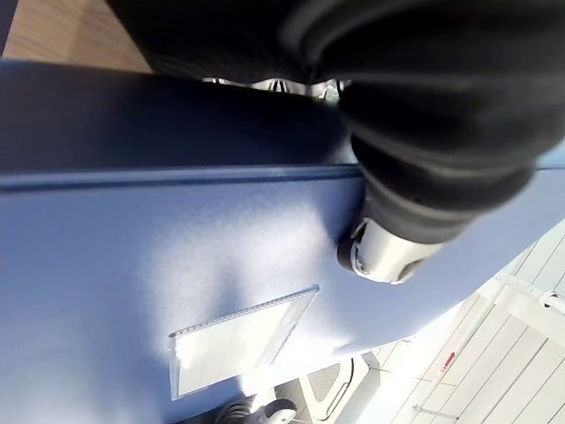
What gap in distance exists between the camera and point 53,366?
0.296 feet

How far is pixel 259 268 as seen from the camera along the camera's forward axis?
3.59 inches

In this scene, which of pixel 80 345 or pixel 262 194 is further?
pixel 80 345

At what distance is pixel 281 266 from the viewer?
95 mm

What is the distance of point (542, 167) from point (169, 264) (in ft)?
0.47

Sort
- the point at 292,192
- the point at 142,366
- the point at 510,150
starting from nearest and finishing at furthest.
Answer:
1. the point at 510,150
2. the point at 292,192
3. the point at 142,366

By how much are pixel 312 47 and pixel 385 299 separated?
145 mm

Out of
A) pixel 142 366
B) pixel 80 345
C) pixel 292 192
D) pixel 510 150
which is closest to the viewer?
pixel 510 150

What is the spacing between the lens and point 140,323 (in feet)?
0.30

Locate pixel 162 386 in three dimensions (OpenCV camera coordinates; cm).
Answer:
(-6.7, 8.8, 14.2)

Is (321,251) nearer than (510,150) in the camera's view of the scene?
No

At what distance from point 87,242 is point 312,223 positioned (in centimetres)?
5.6

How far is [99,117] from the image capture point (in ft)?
0.20

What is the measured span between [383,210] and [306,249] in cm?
3.2

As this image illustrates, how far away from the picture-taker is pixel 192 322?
0.10m

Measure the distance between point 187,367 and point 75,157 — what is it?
0.397 ft

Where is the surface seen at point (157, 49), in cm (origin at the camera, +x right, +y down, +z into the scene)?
(-3.2, -4.1, 6.5)

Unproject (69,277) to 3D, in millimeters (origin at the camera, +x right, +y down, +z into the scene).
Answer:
(-55, 14, 67)

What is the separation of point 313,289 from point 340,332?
0.08m

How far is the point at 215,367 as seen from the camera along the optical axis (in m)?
0.15

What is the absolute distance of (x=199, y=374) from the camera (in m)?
0.15

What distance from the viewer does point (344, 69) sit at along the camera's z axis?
53 millimetres

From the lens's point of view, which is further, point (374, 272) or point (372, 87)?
point (374, 272)
